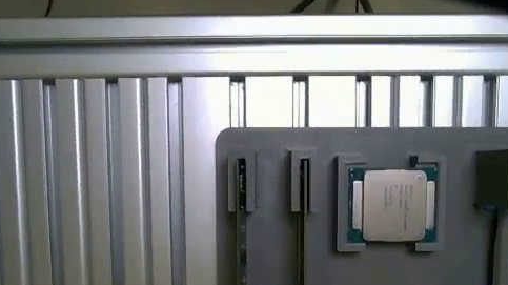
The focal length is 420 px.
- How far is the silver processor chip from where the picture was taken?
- 24.3 cm.
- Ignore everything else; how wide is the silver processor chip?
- 3.8 cm.
